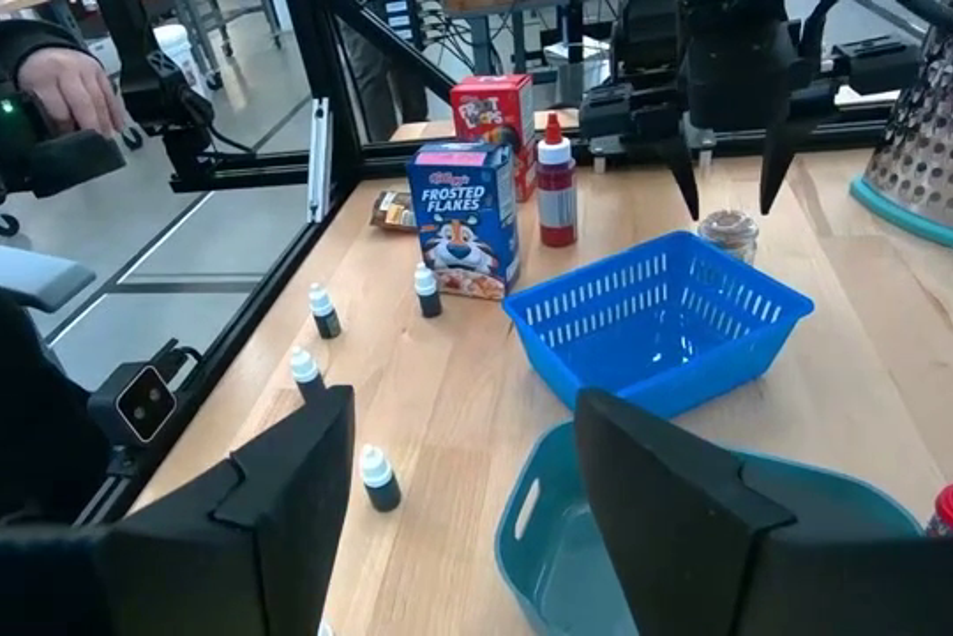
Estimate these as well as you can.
Input: Should the gripper head right in the camera's view if it wants to get sideways closer to the jar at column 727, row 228?
Output: yes
Input: With respect to the jar, does a rightward slide of the gripper in the camera image move it away from it or toward it?
Output: toward it
